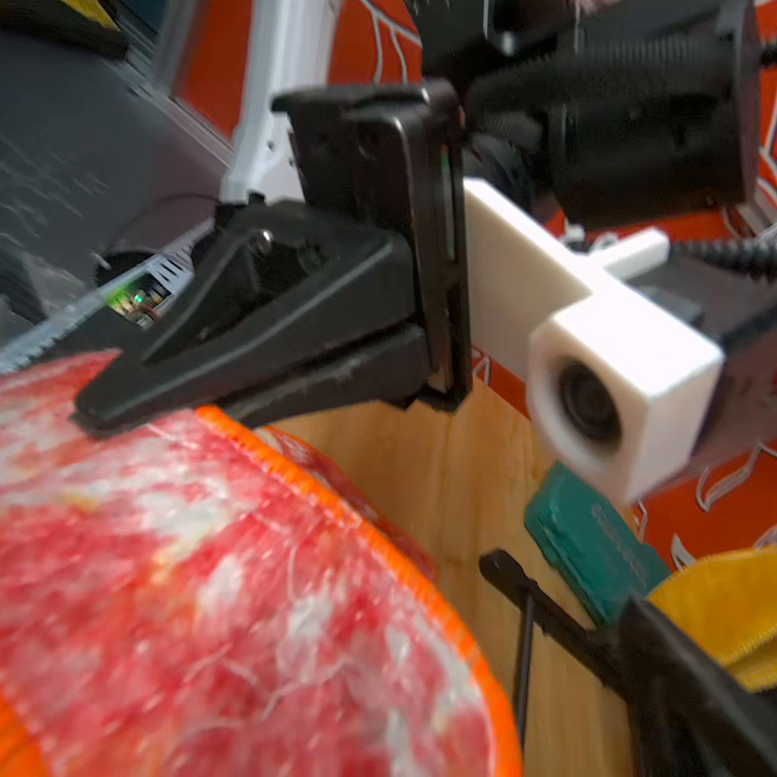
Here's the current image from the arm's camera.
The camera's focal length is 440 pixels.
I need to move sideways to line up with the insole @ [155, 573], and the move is 5.5cm to the left.
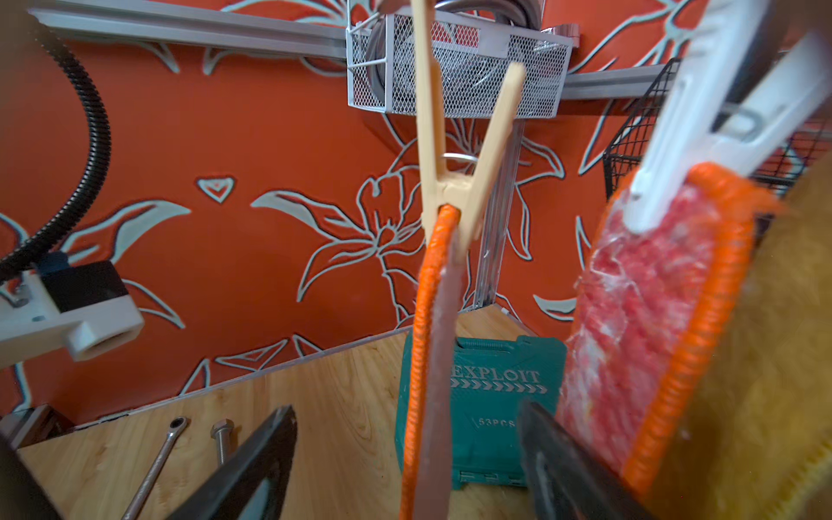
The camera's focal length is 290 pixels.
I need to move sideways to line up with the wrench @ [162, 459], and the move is 27.6cm to the left.
